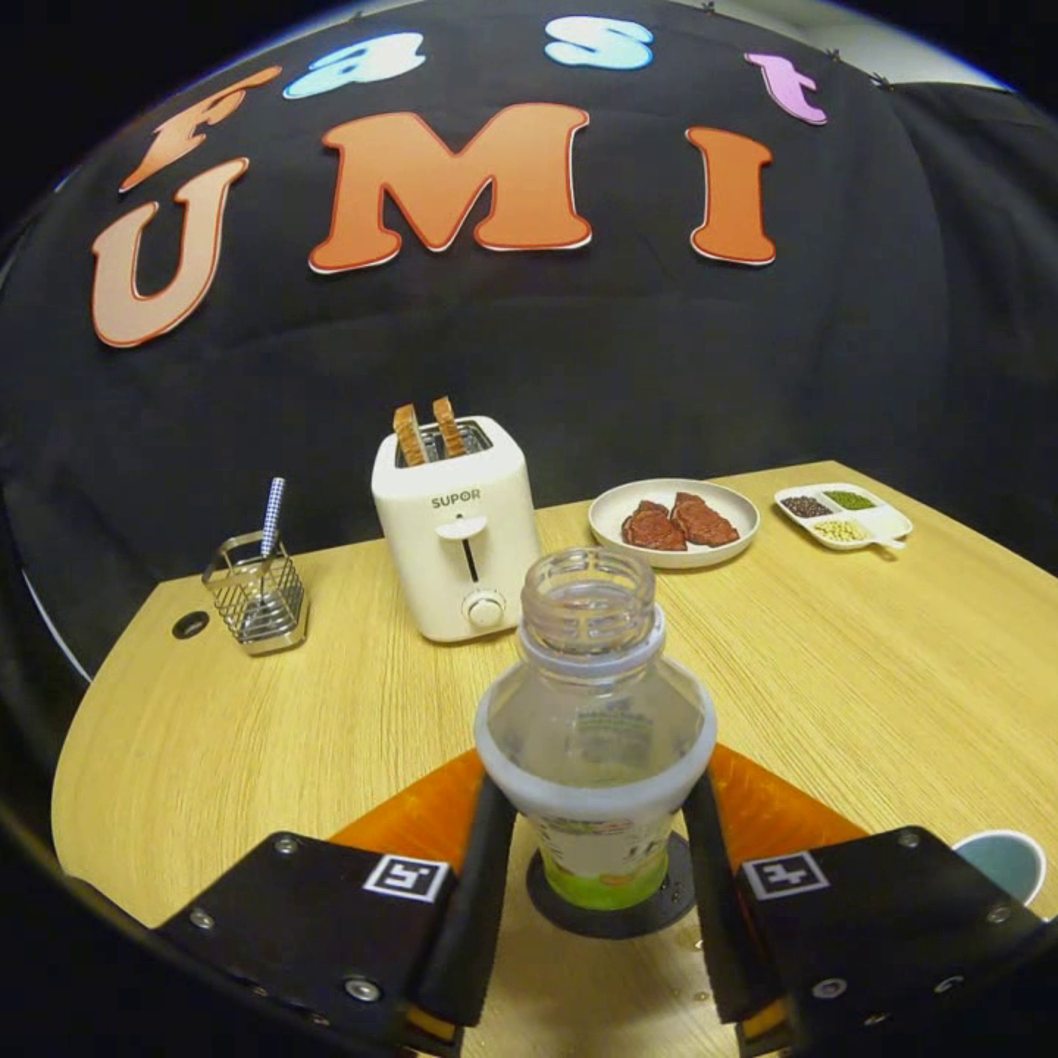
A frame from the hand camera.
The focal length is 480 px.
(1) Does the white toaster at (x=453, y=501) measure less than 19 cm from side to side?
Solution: yes
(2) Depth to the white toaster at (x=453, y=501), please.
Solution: approximately 33.0 cm
